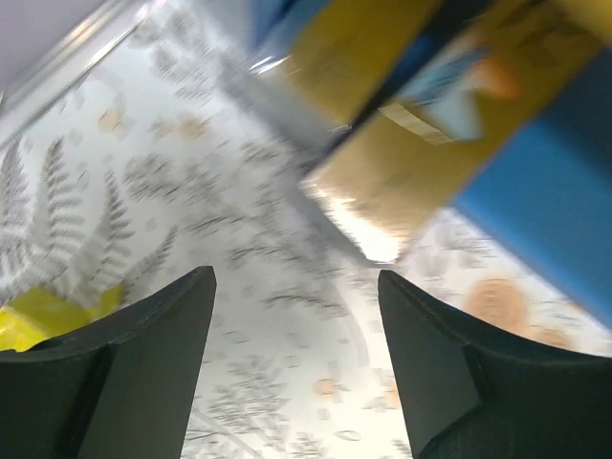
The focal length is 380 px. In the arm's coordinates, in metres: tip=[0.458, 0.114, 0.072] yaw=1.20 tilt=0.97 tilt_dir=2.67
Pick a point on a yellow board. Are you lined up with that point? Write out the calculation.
Yellow board: at (493, 78)
Going straight down, the gripper lands at: (283, 274)
Error right in the picture ≈ 0.081 m
Error up in the picture ≈ 0.083 m
Picture right, in the arm's axes = (cos(yaw), sin(yaw)) = (cos(1.20), sin(1.20)) = (0.362, 0.932)
Picture up, in the arm's axes = (-sin(yaw), cos(yaw)) = (-0.932, 0.362)
Move = error right · picture right + error up · picture up = 0.081 · (0.362, 0.932) + 0.083 · (-0.932, 0.362) = (-0.048, 0.106) m
New position = tip + move = (0.458, 0.114) + (-0.048, 0.106) = (0.410, 0.220) m
Distance to move = √((-0.048)² + 0.106²) = 0.116 m
Lined up (within 0.02 m)? 0.116 ≥ 0.02, so no
